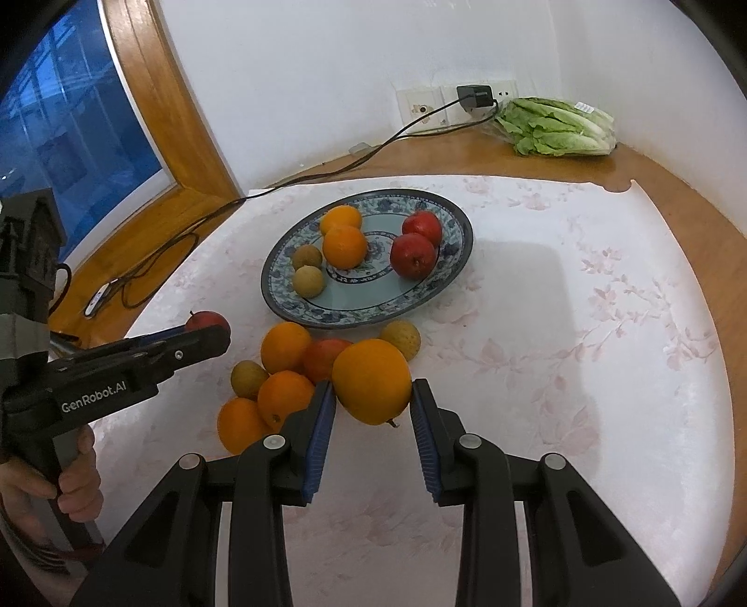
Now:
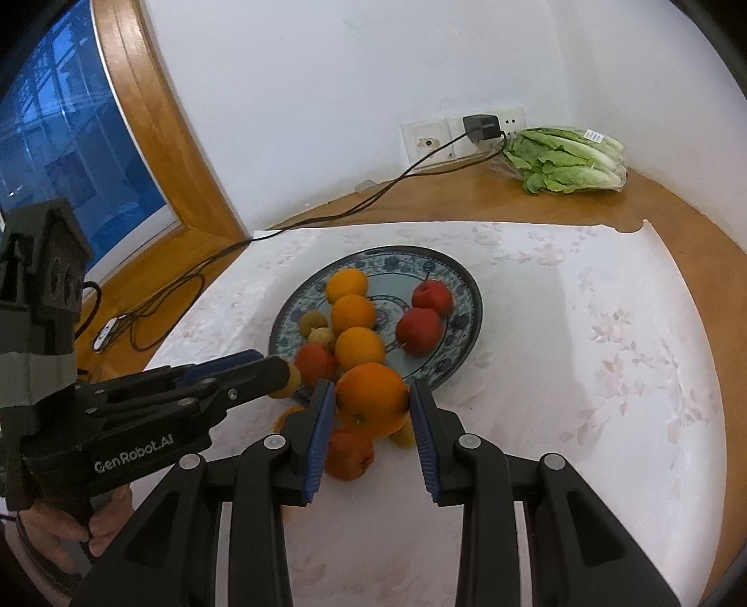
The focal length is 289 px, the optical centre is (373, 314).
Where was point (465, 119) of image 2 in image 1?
[458, 89]
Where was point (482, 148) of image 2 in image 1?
[474, 117]
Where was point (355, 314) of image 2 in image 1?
[348, 242]
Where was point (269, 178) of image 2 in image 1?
[265, 138]
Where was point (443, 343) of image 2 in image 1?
[435, 268]
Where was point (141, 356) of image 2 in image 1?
[131, 313]
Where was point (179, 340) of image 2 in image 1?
[172, 289]
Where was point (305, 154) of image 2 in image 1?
[301, 116]
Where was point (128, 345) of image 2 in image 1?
[119, 305]
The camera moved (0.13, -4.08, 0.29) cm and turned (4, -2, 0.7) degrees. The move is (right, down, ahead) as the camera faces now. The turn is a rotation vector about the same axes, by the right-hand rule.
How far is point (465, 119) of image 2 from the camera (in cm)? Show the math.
Match in image 1: (458, 89)
Lens distortion: too large to triangulate
Depth ≈ 41.3 cm
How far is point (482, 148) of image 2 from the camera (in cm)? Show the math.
Match in image 1: (474, 117)
Lens distortion: too large to triangulate
Depth ≈ 46.4 cm
